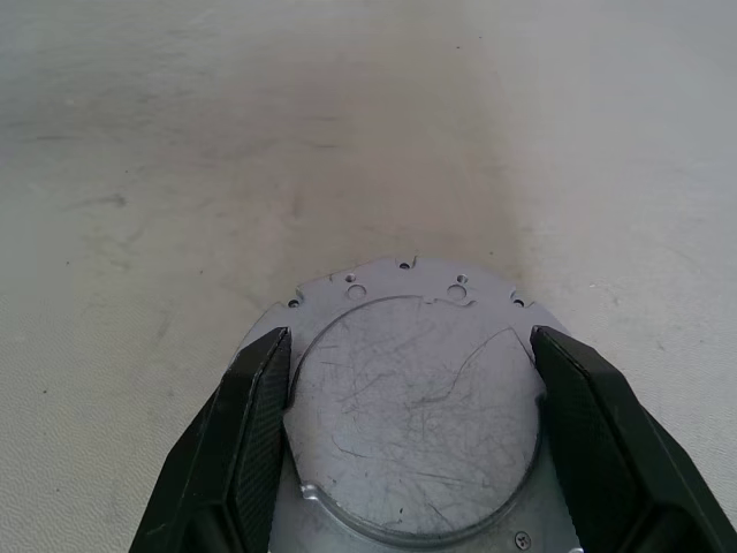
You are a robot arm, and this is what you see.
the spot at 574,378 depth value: 82mm.
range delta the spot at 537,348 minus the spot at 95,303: -48mm.
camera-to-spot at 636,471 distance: 64mm.
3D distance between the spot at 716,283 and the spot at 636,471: 127mm.
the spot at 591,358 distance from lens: 85mm.
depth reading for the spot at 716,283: 155mm.
